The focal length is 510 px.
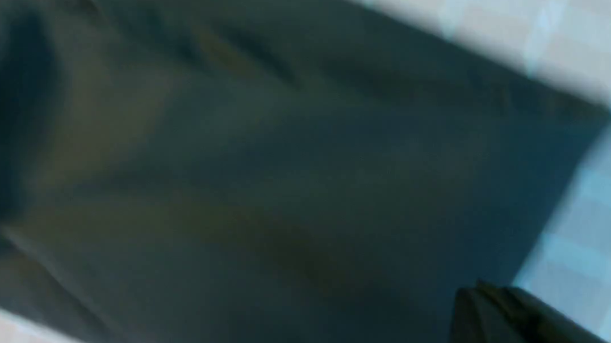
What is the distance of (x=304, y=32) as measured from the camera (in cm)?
27.9

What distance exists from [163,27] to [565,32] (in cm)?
21.3

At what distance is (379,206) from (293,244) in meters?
0.049

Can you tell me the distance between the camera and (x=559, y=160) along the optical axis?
0.263 meters

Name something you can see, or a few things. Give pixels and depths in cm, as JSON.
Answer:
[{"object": "dark folded shirt", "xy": [291, 194], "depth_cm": 27.1}, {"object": "gridded tablecloth", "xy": [609, 206], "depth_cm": 26.1}]

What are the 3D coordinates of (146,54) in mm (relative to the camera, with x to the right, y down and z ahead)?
(-88, -65, 288)

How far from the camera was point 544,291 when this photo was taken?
0.855 ft

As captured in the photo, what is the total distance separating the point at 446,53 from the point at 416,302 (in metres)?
0.131

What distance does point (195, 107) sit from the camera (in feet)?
0.914

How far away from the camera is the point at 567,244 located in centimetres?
26.1

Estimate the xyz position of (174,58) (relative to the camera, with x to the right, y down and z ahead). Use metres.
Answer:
(-0.072, -0.062, 0.285)

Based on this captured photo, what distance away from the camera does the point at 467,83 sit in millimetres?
272

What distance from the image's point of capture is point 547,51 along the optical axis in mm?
274

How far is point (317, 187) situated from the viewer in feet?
0.883

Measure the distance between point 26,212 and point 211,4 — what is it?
15.4 cm
